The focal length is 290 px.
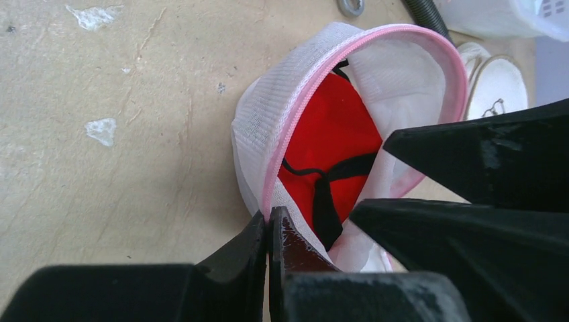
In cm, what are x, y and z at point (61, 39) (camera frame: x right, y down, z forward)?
(-13.2, -7.2, 16.5)

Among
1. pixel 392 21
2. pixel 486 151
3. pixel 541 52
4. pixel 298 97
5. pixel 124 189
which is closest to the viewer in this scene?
pixel 298 97

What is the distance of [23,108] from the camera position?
15.5cm

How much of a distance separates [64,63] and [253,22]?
0.449 feet

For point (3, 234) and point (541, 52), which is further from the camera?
point (541, 52)

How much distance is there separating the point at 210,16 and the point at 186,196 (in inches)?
5.33

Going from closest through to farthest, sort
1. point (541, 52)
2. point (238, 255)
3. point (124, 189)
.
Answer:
point (238, 255) < point (124, 189) < point (541, 52)

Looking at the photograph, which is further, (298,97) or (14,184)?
(14,184)

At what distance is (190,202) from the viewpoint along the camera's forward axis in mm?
203

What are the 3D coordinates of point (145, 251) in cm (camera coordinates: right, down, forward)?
(-9.3, 5.7, 18.6)

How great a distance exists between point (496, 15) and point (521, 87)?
17.4cm

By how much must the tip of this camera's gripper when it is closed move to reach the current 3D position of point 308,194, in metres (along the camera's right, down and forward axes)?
(0.021, -0.004, 0.050)

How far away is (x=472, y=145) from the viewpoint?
143mm

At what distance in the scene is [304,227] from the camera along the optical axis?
0.557 ft

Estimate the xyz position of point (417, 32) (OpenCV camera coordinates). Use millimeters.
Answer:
(65, -66, 144)

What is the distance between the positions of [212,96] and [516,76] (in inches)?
18.11

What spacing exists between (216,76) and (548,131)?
0.654ft

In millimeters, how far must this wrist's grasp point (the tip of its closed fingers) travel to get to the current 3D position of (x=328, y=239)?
72

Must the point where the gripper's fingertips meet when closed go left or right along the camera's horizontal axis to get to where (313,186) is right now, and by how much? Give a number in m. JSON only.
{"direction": "right", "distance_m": 0.025}

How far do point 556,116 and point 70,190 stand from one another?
247 mm

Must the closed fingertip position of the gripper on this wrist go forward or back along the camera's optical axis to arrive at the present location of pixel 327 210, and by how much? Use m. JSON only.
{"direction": "forward", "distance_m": 0.055}

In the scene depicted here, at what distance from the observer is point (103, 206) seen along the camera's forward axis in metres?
0.174

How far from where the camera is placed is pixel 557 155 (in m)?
0.128

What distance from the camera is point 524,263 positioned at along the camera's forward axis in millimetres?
84

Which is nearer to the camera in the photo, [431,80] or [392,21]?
[431,80]

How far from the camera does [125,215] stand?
0.592 ft

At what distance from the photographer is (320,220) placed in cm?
20.2
